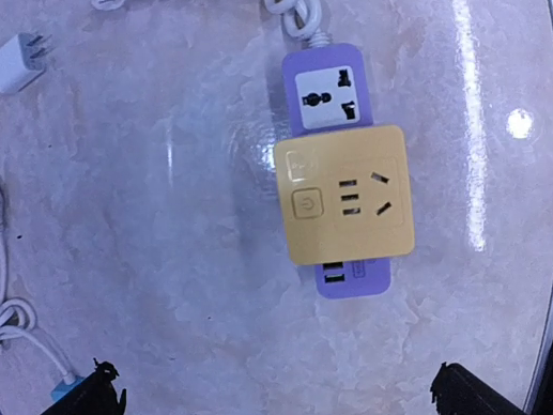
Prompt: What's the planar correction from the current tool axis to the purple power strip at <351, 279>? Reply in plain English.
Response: To center the purple power strip at <351, 279> on the tool axis, the gripper moves 5.1 centimetres to the right and 5.9 centimetres down.

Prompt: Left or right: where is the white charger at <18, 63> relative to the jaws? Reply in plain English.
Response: To bring the tool in line with the white charger at <18, 63>, nudge it left.

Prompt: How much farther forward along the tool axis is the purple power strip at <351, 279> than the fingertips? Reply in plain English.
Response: In the gripper's forward direction, the gap from the tips to the purple power strip at <351, 279> measures 12.9 centimetres.

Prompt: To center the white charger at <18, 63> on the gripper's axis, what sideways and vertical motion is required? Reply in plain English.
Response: Aligning the claw with the white charger at <18, 63> in the end effector's frame takes 21.2 centimetres to the left and 8.3 centimetres up.

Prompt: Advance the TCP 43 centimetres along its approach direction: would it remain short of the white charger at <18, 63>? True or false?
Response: False

